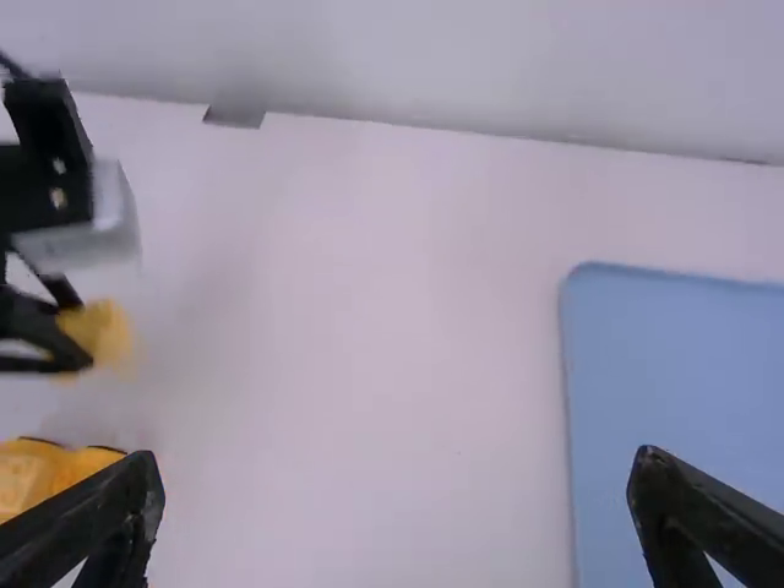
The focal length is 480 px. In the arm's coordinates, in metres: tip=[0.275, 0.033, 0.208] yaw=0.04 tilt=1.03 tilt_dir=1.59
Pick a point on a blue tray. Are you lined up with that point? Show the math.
Blue tray: pixel (674, 358)
Spot straight below the gripper: (384, 567)
Gap right in the picture ≈ 0.234 m
Gap up in the picture ≈ 0.149 m
Picture right, in the arm's axes = (cos(yaw), sin(yaw)) = (cos(0.04), sin(0.04)) = (0.999, 0.040)
Picture up, in the arm's axes = (-sin(yaw), cos(yaw)) = (-0.040, 0.999)
Move = gap right * picture right + gap up * picture up = 0.234 * (0.999, 0.040) + 0.149 * (-0.040, 0.999) = (0.228, 0.158) m
Goal = tip + move = (0.275, 0.033) + (0.228, 0.158) = (0.503, 0.191) m
Length of the move = sqrt(0.228^2 + 0.158^2) = 0.277 m
Lined up (within 0.02 m)? 0.277 >= 0.02, so no
